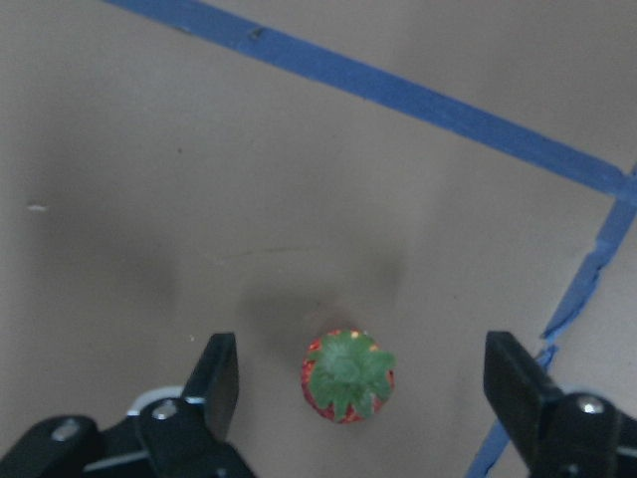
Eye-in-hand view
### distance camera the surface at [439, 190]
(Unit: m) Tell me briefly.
The surface at [439, 190] lies at roughly 0.158 m from the camera.

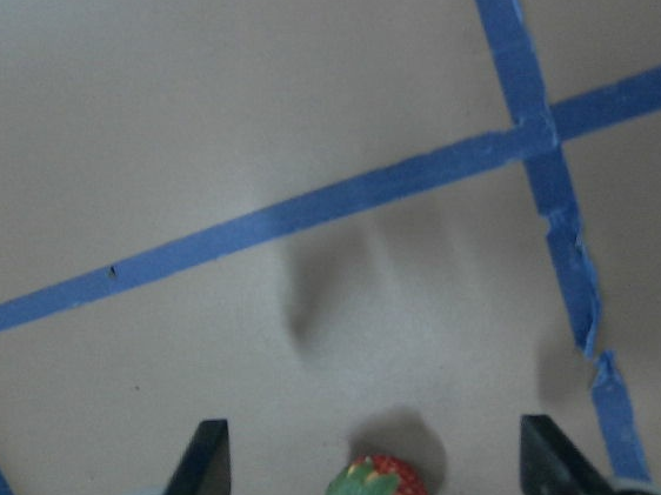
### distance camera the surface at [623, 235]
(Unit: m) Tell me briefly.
The surface at [623, 235] lies at roughly 0.141 m from the camera.

